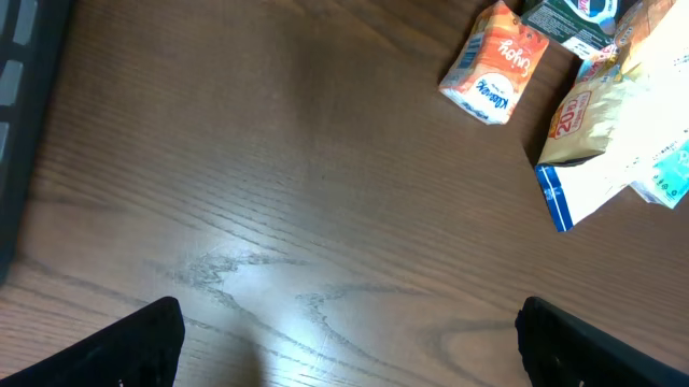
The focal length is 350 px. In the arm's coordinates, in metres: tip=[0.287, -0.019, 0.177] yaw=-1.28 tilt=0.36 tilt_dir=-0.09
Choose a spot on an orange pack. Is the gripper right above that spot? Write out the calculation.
Orange pack: pixel (484, 82)
Spot straight below the gripper: (312, 209)
Gap right in the picture ≈ 0.119 m
Gap up in the picture ≈ 0.096 m
Picture right, in the arm's axes = (cos(yaw), sin(yaw)) = (cos(-1.28), sin(-1.28)) = (0.287, -0.958)
Picture up, in the arm's axes = (-sin(yaw), cos(yaw)) = (0.958, 0.287)
Move = gap right × picture right + gap up × picture up = 0.119 × (0.287, -0.958) + 0.096 × (0.958, 0.287) = (0.126, -0.086) m
Target = tip + move = (0.287, -0.019) + (0.126, -0.086) = (0.413, -0.105) m
Length of the move = √(0.126² + (-0.086)²) = 0.153 m
Lined up (within 0.02 m)? 0.153 ≥ 0.02, so no
